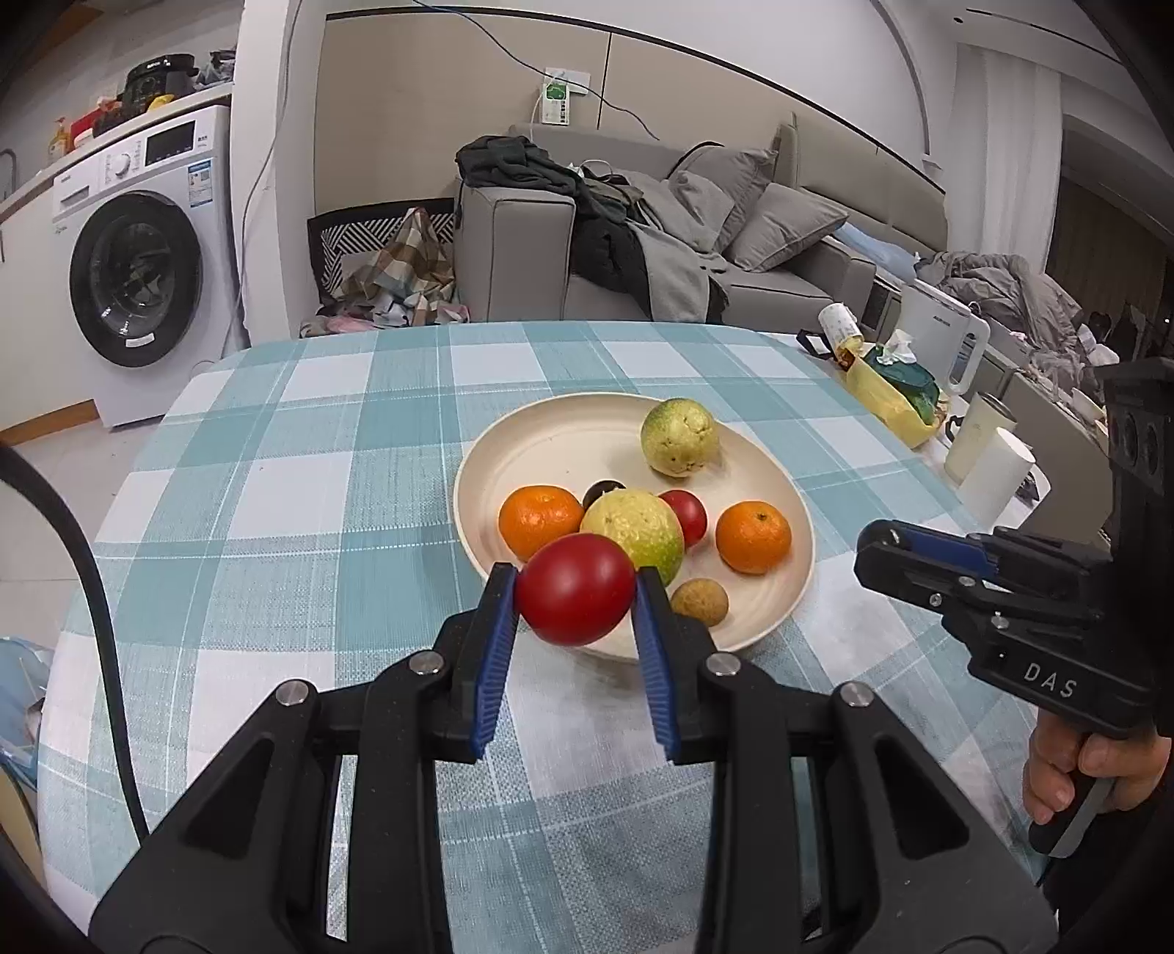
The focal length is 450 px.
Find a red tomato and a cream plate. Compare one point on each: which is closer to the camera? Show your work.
Red tomato: pixel (577, 588), depth: about 11.6 cm
Cream plate: pixel (572, 442), depth: about 33.7 cm
Compare the depths: 11.6 < 33.7
Closer to the camera: red tomato
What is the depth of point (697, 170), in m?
1.597
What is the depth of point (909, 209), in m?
2.147
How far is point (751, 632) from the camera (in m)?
0.206
